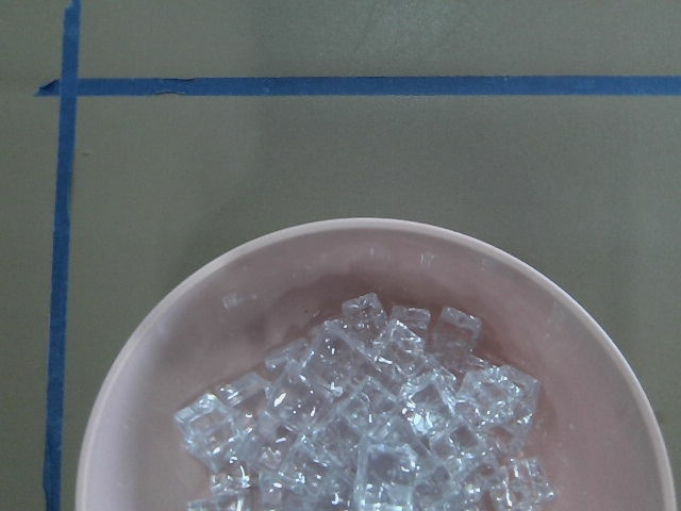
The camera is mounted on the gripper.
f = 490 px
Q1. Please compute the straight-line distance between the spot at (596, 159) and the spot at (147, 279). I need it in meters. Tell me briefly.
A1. The distance separating the spot at (596, 159) and the spot at (147, 279) is roughly 0.251m.

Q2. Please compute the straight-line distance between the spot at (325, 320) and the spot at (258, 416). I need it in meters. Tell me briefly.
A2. The distance separating the spot at (325, 320) and the spot at (258, 416) is roughly 0.054m.

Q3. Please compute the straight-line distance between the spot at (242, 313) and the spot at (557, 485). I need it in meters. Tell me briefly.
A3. The distance separating the spot at (242, 313) and the spot at (557, 485) is roughly 0.158m.

